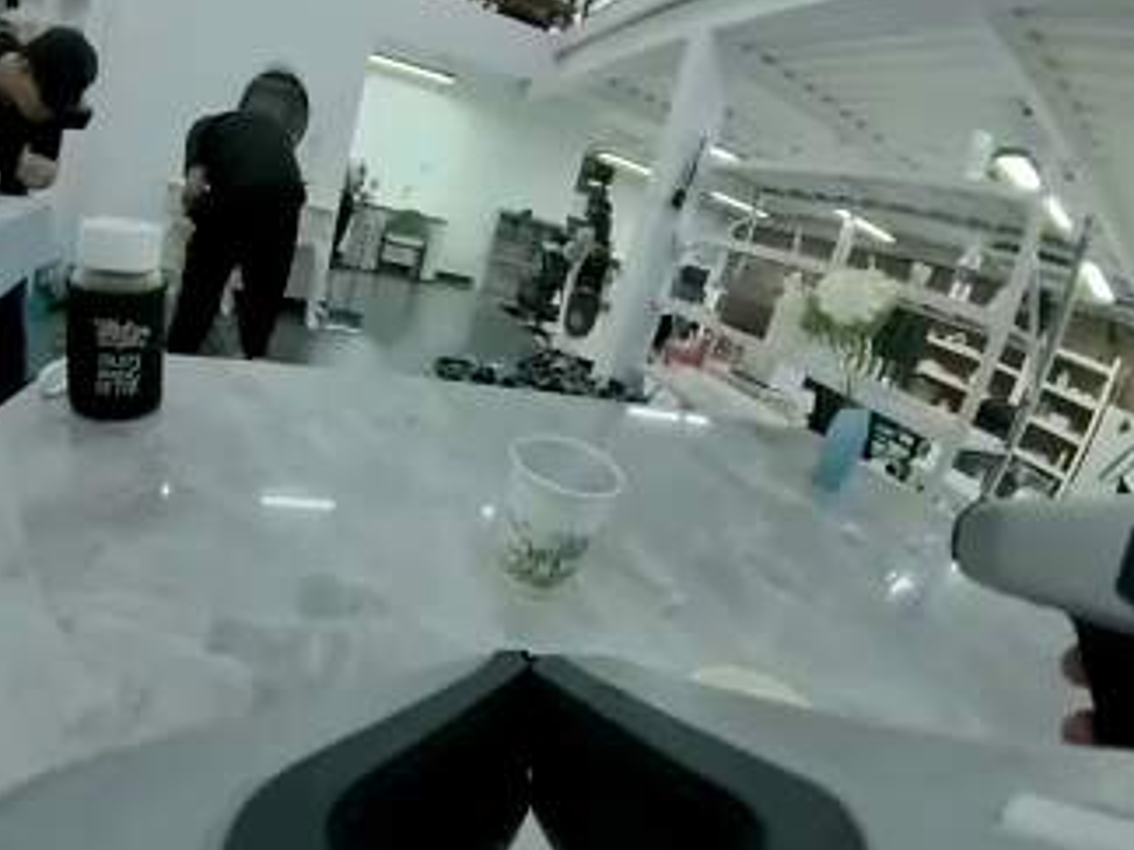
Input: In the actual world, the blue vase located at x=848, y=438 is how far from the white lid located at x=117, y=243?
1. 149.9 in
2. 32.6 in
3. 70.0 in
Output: 2.
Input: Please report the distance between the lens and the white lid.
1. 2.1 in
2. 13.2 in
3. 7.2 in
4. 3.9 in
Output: 2.
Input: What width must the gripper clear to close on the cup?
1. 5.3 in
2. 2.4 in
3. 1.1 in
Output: 2.
